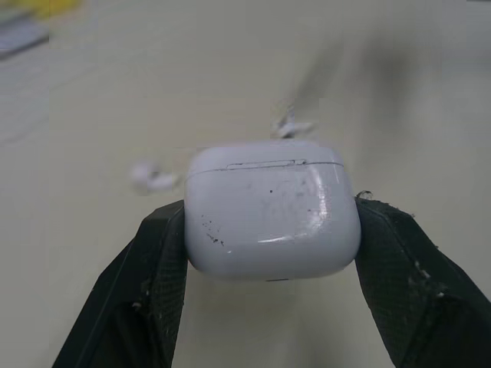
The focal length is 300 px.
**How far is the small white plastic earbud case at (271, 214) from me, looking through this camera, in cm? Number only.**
8.3

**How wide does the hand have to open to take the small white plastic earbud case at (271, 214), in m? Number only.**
0.049

